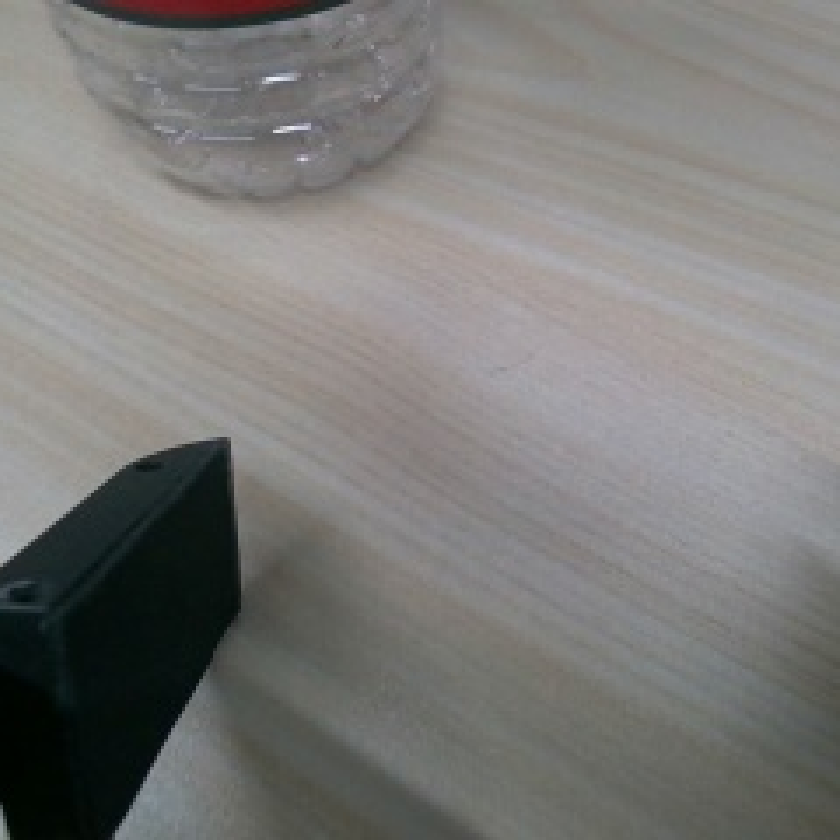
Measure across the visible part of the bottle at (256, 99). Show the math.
Real span ≈ 5.4 cm
Endpoints: (99, 99), (428, 99)
Apparent span = 428 - 99 = 329 px
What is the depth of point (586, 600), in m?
0.102
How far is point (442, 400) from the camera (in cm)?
11.6
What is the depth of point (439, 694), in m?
0.096
